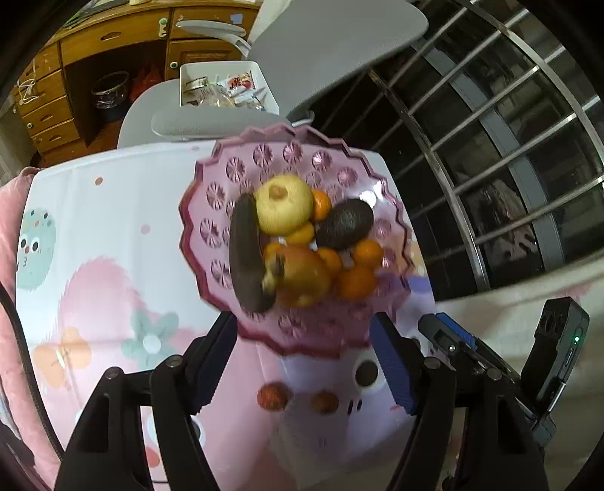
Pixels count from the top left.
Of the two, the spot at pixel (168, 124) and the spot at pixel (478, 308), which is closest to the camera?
the spot at pixel (168, 124)
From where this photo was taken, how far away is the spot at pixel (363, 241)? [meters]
about 0.274 m
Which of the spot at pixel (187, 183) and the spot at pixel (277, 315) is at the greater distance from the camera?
the spot at pixel (187, 183)
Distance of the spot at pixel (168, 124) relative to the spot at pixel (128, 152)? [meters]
about 0.071 m
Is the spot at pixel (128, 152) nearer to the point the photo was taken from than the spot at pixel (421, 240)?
yep
